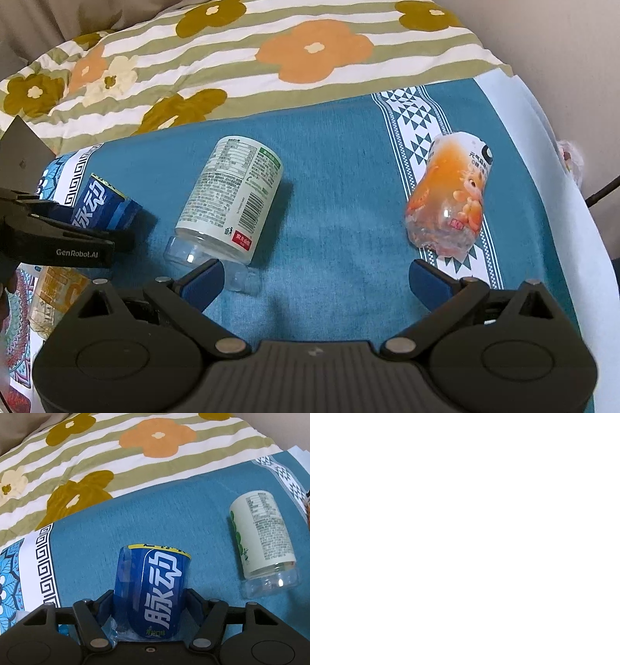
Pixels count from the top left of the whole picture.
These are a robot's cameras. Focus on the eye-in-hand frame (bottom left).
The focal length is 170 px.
Operator: Pixel (27, 585) nearer to the lens than pixel (124, 563)? (yes/no)
Robot: no
Operator: How far is pixel (10, 613) located from the teal cloth at pixel (154, 522) (cm)? Just the number.
Robot: 24.5
Operator: What is the distance between the camera and the teal cloth at pixel (154, 522) (cm)? Just the number.
Robot: 21.7
